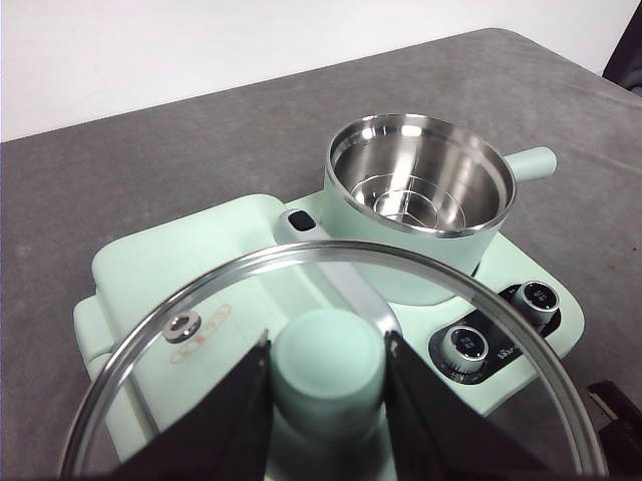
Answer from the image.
What distance separates point (497, 334) from point (282, 139)? (in centimetres) Leave out the unit.
38.8
Compute the depth of point (282, 139) in camera coordinates. (in centimetres) Leave out the unit.
62.2
Identify the one closer to the camera: point (462, 167) or point (497, 334).
point (497, 334)
Camera distance of point (575, 332)? (in centimetres) Leave out the unit.
38.6
How big is the depth gap between point (39, 55) and point (356, 189)? (in centimetres) Leave out the unit.
10.1
How much distance separates the camera from point (363, 315)? (in centimetres) Leave out the unit.
29.5
Say how far point (356, 189) is from point (462, 167). (in centimetres) Leave out the unit.
10.2
